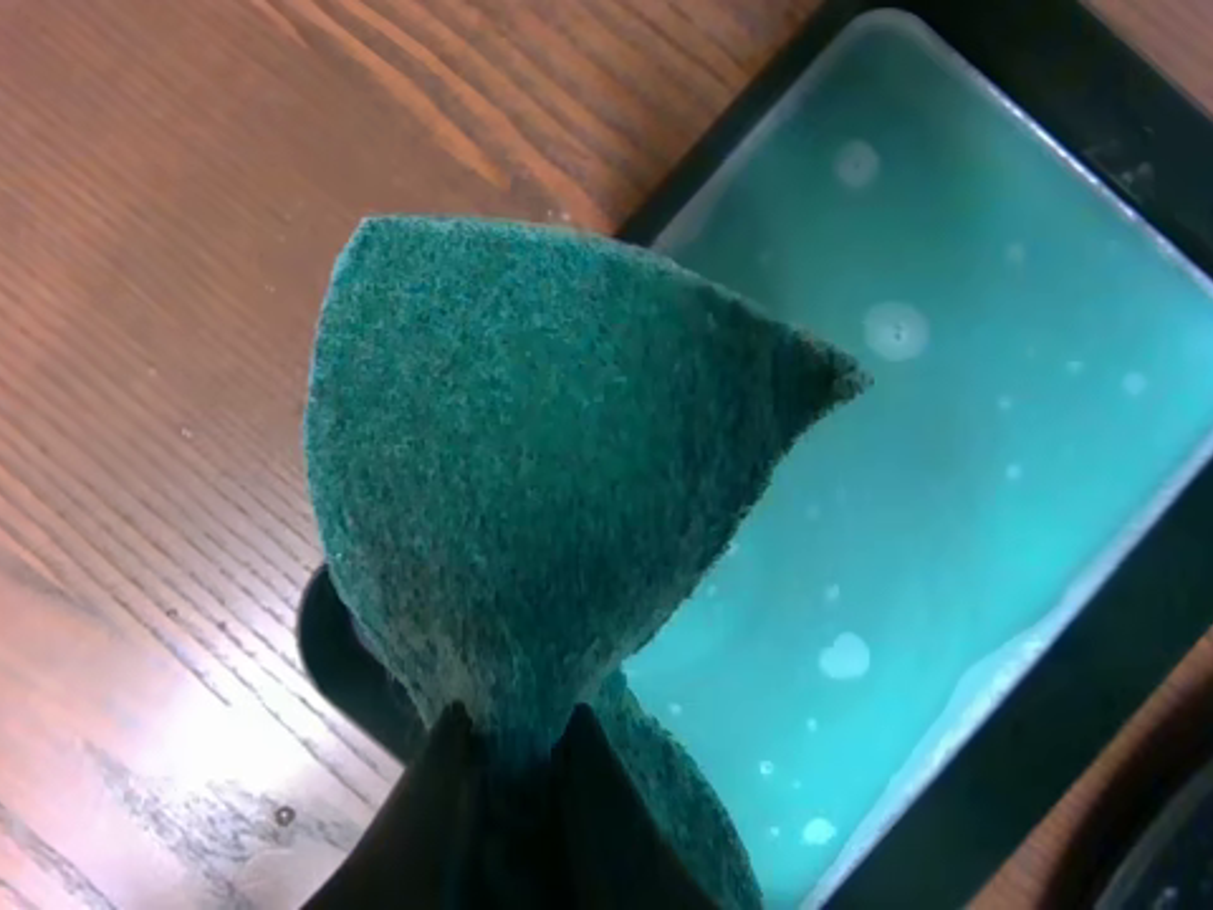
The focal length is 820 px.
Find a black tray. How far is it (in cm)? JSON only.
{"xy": [1176, 165], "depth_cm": 23.0}
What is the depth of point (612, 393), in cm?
8.8
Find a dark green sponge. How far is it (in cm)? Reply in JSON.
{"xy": [564, 403], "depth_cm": 8.8}
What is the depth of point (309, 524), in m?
0.253
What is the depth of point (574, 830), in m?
0.065
